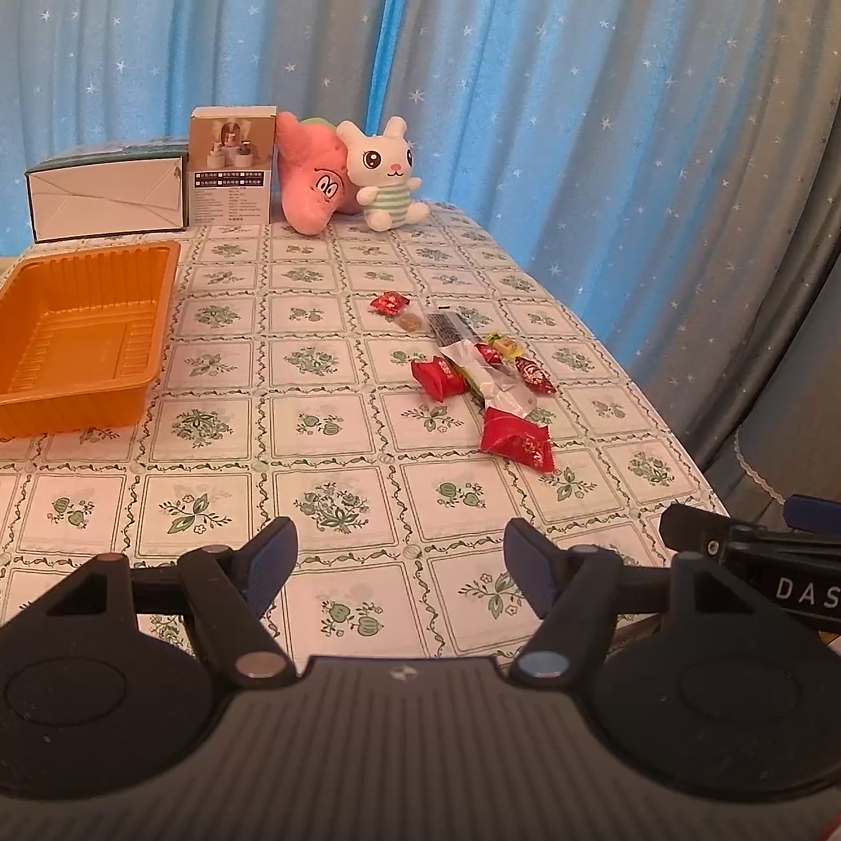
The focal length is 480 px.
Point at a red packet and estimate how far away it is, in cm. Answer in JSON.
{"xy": [510, 436], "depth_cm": 39.5}
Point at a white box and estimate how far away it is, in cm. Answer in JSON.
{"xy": [229, 141], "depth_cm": 61.8}
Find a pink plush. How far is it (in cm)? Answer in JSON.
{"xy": [316, 185], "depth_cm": 70.0}
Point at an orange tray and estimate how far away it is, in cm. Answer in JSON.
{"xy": [65, 349], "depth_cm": 42.7}
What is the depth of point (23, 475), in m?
0.30
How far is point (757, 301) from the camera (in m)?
1.00
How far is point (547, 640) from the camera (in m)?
0.07
